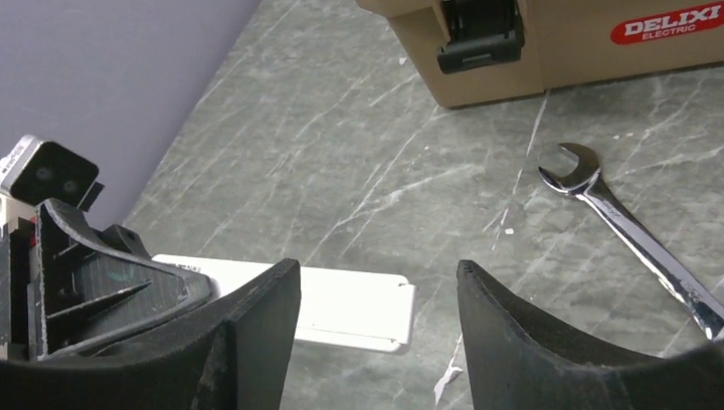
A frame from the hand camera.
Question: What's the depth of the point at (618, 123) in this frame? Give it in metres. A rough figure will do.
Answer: That's 0.36 metres.

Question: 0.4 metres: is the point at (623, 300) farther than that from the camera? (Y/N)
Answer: N

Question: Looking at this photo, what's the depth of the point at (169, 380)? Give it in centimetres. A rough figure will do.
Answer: I'd say 6 centimetres.

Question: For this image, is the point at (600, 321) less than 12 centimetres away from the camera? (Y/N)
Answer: N

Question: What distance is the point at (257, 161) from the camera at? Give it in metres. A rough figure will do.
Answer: Its depth is about 0.55 metres.

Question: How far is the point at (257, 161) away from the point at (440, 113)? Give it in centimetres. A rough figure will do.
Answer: 24 centimetres or so.

